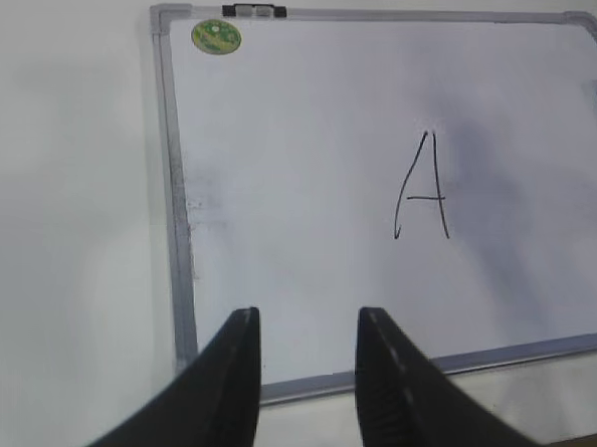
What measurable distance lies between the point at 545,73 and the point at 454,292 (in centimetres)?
33.6

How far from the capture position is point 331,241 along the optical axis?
0.460 metres

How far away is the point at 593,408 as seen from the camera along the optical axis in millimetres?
437

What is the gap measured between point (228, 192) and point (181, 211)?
0.155 feet

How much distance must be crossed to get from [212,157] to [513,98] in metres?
0.363

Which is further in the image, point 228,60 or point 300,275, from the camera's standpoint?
point 228,60

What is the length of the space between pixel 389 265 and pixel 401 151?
0.440 feet

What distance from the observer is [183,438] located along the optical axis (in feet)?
0.222

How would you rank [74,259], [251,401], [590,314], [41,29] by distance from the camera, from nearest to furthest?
[251,401] < [74,259] < [590,314] < [41,29]

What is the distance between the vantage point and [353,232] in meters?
0.468

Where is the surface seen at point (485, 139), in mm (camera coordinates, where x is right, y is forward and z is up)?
(209, 550, 94)

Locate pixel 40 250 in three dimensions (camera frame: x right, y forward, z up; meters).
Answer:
(-0.216, 0.418, -0.023)

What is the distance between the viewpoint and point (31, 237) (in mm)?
422

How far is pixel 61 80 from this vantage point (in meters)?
0.499

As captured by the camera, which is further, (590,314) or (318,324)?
(590,314)

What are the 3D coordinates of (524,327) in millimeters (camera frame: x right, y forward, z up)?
(206, 456, -95)

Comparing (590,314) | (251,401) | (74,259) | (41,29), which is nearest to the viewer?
(251,401)

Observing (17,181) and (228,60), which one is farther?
(228,60)

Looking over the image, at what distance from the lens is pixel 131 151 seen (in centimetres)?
47.6

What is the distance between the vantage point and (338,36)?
58.3 cm

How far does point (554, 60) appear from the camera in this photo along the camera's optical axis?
0.629 m

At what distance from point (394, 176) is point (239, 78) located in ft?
0.640

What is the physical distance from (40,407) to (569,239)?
1.635 feet
